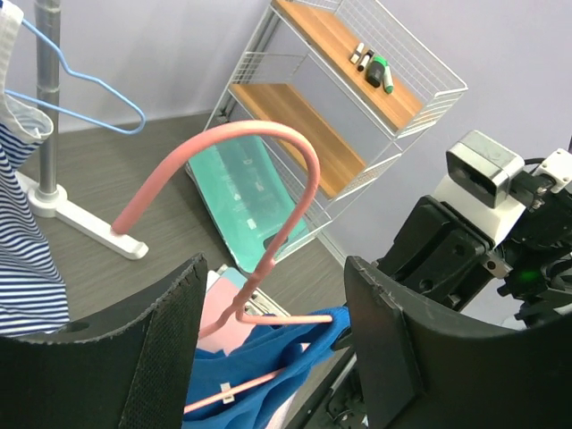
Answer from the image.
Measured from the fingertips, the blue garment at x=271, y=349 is 142 millimeters away.
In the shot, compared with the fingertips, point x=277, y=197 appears higher.
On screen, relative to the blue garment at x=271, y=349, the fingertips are higher.
